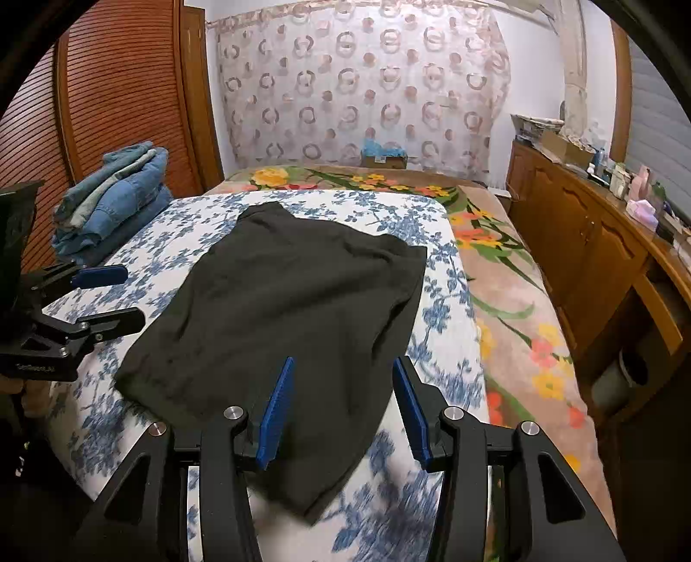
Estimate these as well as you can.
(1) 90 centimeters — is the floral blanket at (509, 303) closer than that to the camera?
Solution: yes
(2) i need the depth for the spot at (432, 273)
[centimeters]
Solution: 23.0
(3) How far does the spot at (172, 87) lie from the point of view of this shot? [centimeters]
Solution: 85.4
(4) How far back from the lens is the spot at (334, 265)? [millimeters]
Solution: 223
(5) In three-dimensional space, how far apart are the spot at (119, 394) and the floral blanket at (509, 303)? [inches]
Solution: 26.7
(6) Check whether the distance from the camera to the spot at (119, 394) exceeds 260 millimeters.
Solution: no
